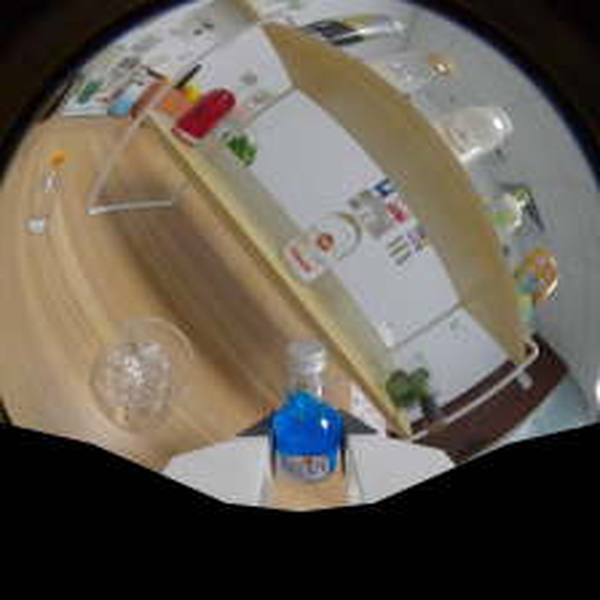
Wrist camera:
Q1. Towing the blue bottle at (306, 429) and the white bottle at (333, 237) away from the lens together, is the blue bottle at (306, 429) the trailing one?
A1. yes

Q2. Cutting away the image from the top down, is the white bottle at (333, 237) gone before the blue bottle at (306, 429)?
A2. yes

